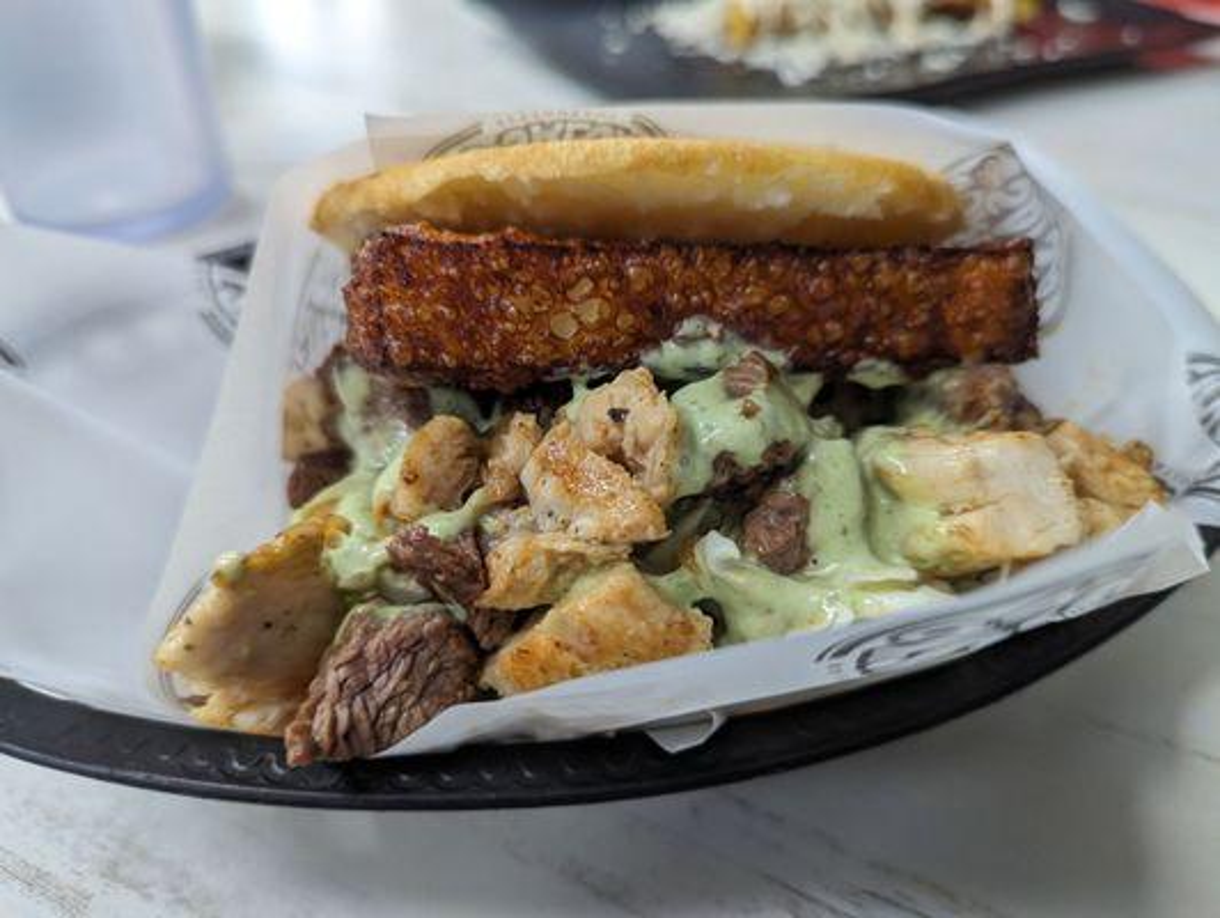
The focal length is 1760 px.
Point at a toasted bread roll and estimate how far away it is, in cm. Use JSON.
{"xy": [652, 193], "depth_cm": 30.2}
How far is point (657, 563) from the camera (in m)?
0.306
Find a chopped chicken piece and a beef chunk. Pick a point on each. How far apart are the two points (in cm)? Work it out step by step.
Chopped chicken piece: pixel (597, 634), depth ≈ 28.2 cm
Beef chunk: pixel (381, 685), depth ≈ 28.2 cm
Difference in the image plane ≈ 3.6 cm
Depth difference = 28.2 - 28.2 = 0.0 cm
Straight-line distance = √(difference in the image plane² + depth difference²) = √(3.6² + 0.0²) = 3.6 cm
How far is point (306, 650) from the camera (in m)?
0.307
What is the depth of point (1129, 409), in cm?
33.8
